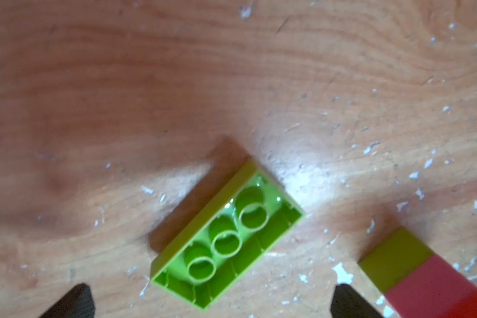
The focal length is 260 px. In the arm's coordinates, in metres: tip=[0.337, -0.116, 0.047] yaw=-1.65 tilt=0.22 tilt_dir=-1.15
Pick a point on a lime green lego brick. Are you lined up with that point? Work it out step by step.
Lime green lego brick: pixel (249, 214)
Where the gripper would land: (203, 259)
Error right in the image: about 0.021 m
Error up in the image: about 0.017 m
Image right, in the arm's axes = (cos(yaw), sin(yaw)) = (cos(-1.65), sin(-1.65)) = (-0.079, -0.997)
Image up, in the arm's axes = (-sin(yaw), cos(yaw)) = (0.997, -0.079)
Move = error right * image right + error up * image up = 0.021 * (-0.079, -0.997) + 0.017 * (0.997, -0.079) = (0.015, -0.022) m
Target = tip + move = (0.337, -0.116) + (0.015, -0.022) = (0.352, -0.138) m
Length of the move = sqrt(0.015^2 + (-0.022)^2) = 0.027 m
Lined up (within 0.02 m)? 0.027 >= 0.02, so no
